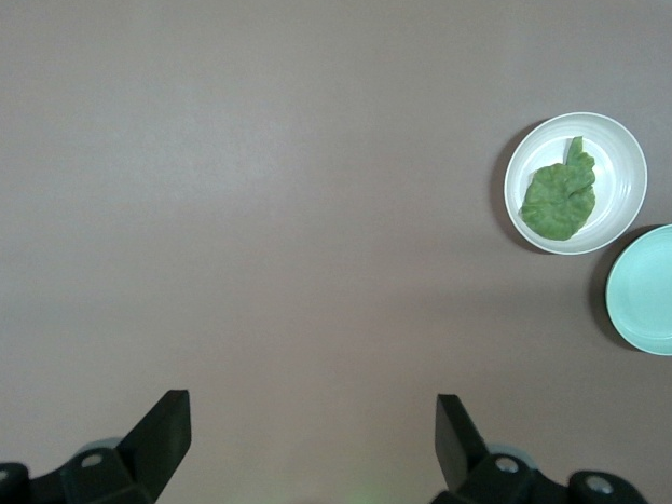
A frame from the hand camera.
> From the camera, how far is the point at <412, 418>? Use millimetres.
668 millimetres
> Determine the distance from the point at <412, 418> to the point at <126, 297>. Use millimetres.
494 millimetres
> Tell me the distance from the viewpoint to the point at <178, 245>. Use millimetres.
641 millimetres
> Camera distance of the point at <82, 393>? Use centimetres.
68.5 centimetres
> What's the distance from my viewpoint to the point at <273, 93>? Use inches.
23.7 inches
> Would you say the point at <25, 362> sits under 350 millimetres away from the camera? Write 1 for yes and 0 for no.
0
